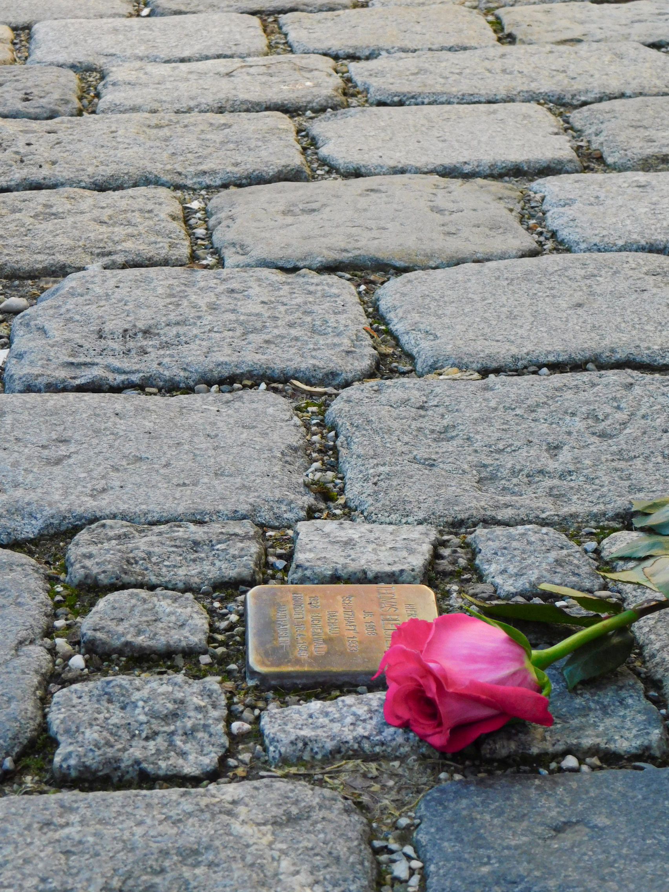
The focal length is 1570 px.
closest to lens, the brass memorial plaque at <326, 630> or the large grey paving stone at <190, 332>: brass memorial plaque
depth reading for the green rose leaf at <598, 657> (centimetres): 77.0
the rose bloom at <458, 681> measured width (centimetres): 6.3
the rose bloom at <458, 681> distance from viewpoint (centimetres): 70.6
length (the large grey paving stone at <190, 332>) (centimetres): 25.1
